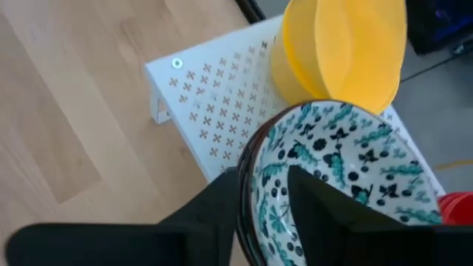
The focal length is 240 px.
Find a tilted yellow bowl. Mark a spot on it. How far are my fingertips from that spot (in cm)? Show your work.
Where the fingertips would meet: pixel (260, 175), depth ≈ 10.9 cm
Tilted yellow bowl: pixel (340, 52), depth ≈ 23.0 cm
Forward = object depth - fingertip depth = 23.0 - 10.9 = 12.1 cm
Right of the fingertips ≈ 8.9 cm
Down from the fingertips ≈ -9.8 cm
Distance = sqrt(forward^2 + right^2 + down^2) = sqrt(12.1^2 + 8.9^2 + (-9.8)^2) = 17.9 cm
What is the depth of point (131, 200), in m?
0.284
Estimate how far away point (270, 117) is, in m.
0.210
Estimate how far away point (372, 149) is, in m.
0.158
